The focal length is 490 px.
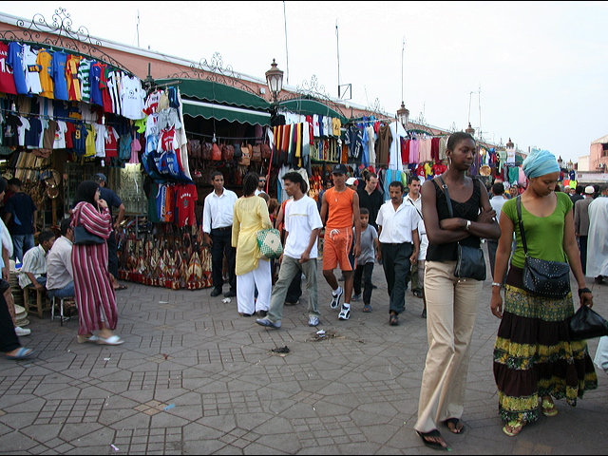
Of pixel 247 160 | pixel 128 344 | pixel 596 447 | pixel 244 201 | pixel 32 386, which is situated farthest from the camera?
pixel 247 160

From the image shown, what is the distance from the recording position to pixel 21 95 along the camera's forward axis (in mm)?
7383

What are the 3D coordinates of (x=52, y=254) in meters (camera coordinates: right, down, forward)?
(-3.10, 0.32, 6.07)

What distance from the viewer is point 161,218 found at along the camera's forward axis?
8945 mm

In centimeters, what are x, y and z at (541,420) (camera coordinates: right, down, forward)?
(174, 140, 359)

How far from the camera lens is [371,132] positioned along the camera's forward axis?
12.8 m

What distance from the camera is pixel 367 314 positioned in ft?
22.7

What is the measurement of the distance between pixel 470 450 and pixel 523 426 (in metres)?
0.57

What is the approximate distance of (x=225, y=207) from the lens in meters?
7.84

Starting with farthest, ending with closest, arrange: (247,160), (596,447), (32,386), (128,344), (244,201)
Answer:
(247,160) → (244,201) → (128,344) → (32,386) → (596,447)

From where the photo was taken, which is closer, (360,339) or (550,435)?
(550,435)

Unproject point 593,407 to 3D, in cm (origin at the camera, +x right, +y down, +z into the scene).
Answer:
(226, 140, 385)

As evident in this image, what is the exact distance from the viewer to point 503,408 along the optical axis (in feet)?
11.4

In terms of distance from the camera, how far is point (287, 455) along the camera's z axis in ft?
10.3

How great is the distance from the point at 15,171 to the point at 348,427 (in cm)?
840

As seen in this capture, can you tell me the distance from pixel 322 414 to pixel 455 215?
70.0 inches

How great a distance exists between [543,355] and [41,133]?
743cm

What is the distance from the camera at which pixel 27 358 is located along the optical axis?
4.95 metres

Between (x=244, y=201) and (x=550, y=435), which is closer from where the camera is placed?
(x=550, y=435)

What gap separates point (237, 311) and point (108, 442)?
3.72m

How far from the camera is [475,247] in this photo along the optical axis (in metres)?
3.38

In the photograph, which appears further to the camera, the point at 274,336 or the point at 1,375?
the point at 274,336

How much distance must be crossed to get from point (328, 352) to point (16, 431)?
9.42 ft
